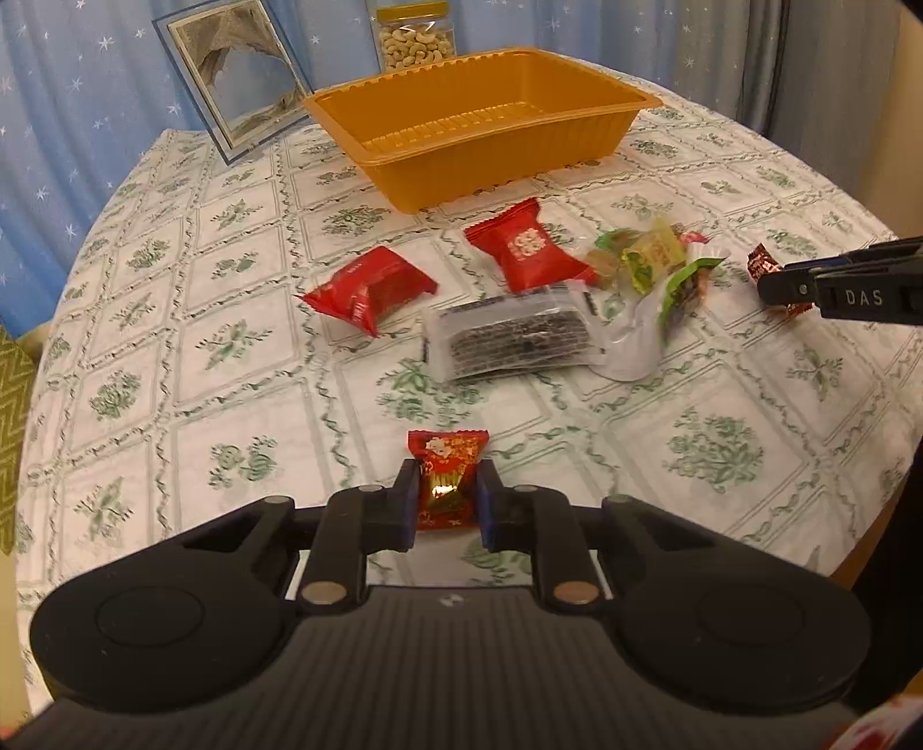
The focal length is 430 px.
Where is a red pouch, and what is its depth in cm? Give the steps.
Location: (379, 282)
Opposite edges: (348, 263), (386, 314)
Size in the image = √((386 − 348)² + (314 − 263)²) = 64 px
True size ≈ 3.4 cm
Depth = focal length × true size ÷ size in the image = 430 × 3.4 ÷ 64 = 22.8 cm
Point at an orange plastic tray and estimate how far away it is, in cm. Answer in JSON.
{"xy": [540, 118], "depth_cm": 26.2}
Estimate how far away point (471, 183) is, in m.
0.303
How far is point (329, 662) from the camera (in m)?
0.045
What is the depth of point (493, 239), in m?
0.237
